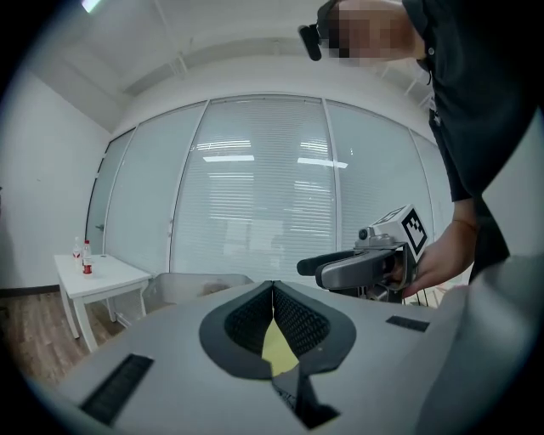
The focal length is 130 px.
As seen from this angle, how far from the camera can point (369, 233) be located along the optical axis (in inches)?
7.03

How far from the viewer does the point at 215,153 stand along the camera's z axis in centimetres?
83.4

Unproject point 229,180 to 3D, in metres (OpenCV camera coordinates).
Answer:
(-0.289, -0.253, 0.799)

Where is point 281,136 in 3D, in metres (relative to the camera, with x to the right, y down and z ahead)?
(0.063, -0.600, 0.834)

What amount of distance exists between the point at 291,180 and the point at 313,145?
0.327 meters

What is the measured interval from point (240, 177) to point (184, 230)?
521mm

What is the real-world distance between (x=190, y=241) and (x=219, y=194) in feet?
1.190

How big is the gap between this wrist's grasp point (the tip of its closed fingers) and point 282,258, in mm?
635

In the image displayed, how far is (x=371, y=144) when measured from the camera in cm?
80.6

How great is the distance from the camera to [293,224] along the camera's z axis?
2.441ft

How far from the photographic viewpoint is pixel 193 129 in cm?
86.6

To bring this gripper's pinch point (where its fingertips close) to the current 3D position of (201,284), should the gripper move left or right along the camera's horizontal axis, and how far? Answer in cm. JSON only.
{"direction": "left", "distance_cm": 32.6}

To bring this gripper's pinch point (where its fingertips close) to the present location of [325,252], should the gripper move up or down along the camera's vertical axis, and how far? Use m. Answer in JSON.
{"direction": "down", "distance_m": 0.145}

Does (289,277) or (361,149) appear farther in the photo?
(361,149)

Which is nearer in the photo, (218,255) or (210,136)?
(218,255)

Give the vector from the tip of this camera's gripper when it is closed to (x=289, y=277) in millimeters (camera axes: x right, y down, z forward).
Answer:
(86, 284, 590)

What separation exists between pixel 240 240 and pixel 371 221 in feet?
2.759

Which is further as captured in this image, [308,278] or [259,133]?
[259,133]

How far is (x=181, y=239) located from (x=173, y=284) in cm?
42.4

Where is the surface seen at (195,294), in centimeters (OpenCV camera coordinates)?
(-34.4, 33.3, 46.7)

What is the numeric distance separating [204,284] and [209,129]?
1123 mm

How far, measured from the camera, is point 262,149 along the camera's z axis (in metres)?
0.823

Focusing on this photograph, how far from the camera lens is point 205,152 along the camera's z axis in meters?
0.839

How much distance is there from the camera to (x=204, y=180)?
806 mm

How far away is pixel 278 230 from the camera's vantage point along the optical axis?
0.743 metres
